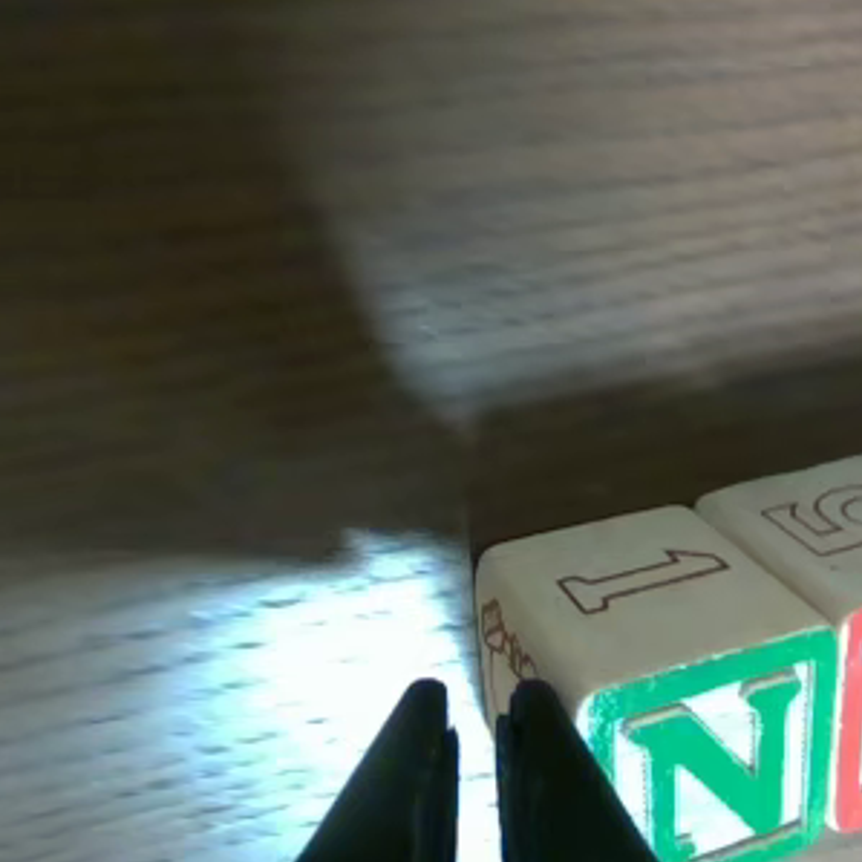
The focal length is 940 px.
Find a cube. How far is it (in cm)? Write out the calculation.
Position in the image: (629, 612)
Endpoints: (518, 539), (824, 816)
Apparent size = √((824 − 518)² + (816 − 539)²) = 413 px
Real size ≈ 4.4 cm
Depth = focal length × real size ÷ apparent size = 940 × 4.4 ÷ 413 = 10.0 cm
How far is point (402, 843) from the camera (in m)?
0.063
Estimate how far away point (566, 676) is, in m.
0.090
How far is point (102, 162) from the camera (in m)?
0.088
